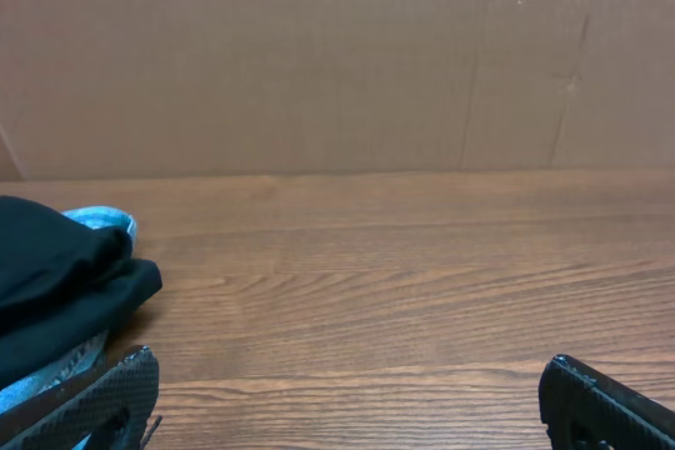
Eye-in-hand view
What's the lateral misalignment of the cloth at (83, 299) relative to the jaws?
0.180 m left
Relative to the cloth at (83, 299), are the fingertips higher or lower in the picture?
Lower
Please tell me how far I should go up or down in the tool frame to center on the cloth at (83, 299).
0.091 m down
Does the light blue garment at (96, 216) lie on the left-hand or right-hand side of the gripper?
Left
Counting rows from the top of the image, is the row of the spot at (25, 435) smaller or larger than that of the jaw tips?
Larger
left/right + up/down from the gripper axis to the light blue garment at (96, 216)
0.239 m left, then 0.086 m down
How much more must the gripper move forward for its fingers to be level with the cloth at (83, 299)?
0.150 m
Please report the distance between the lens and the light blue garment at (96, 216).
0.376 m
